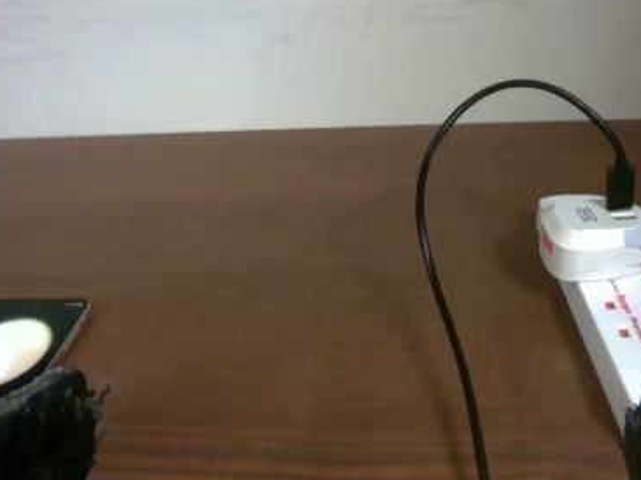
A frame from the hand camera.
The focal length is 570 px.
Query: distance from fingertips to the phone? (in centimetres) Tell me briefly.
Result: It measures 33.7cm.
